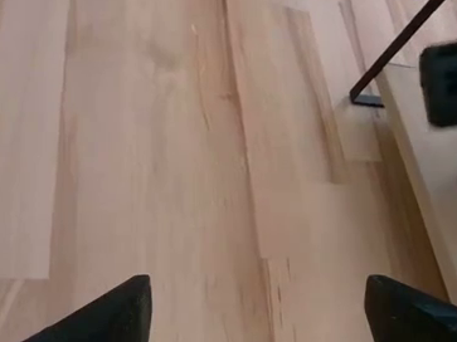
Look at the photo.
How far must I translate sideways so my jaws align with the pale wooden board at (x=18, y=154)? Reply in plain English.
Something like 5.8 inches left.
How far forward along the approach axis does the pale wooden board at (x=18, y=154) sit relative to the gripper's fingertips? Reply in plain English.
The pale wooden board at (x=18, y=154) is 6.7 inches ahead.
